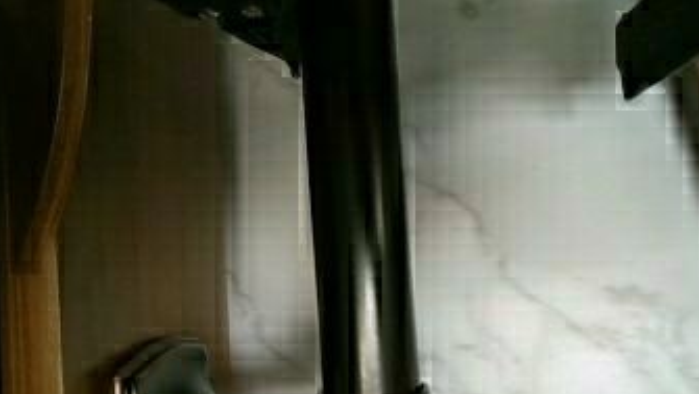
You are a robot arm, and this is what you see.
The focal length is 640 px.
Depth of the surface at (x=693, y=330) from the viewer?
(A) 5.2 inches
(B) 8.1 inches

(B)

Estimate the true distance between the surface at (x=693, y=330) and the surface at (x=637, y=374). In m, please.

0.022 meters

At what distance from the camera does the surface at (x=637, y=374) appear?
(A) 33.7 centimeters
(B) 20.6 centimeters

(B)

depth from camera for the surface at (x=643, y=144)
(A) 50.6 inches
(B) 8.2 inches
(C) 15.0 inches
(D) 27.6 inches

(B)

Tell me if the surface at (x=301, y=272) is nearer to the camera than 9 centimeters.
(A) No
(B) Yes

(A)

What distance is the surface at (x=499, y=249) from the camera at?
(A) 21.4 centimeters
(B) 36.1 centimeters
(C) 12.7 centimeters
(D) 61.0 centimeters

(A)

